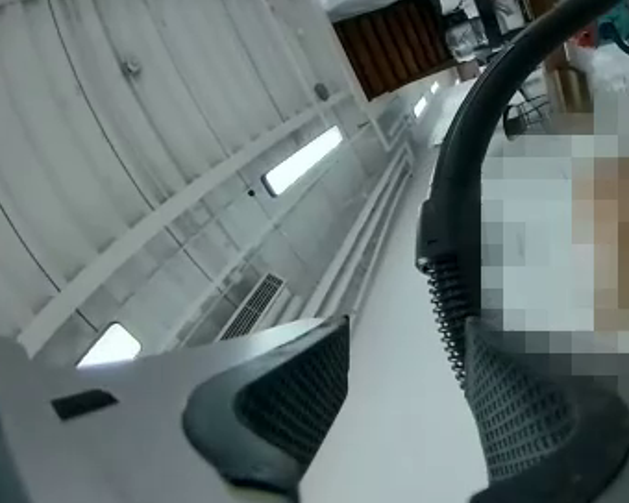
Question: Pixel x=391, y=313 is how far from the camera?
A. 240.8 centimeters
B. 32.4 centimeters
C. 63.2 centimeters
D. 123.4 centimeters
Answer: A. 240.8 centimeters

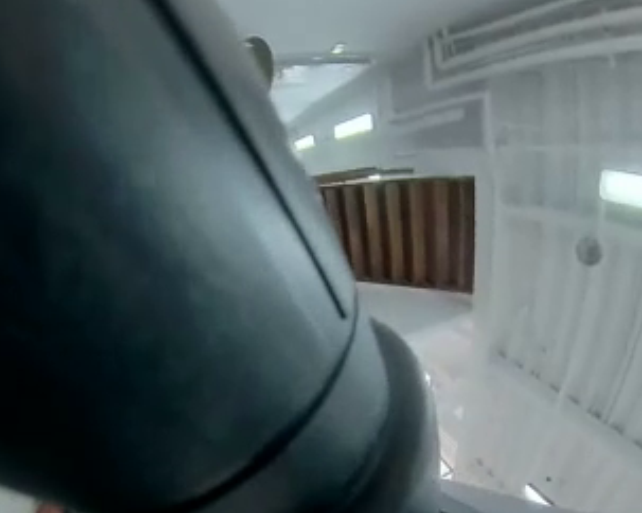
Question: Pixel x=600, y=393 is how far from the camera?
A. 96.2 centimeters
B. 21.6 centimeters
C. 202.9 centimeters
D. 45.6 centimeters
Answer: C. 202.9 centimeters

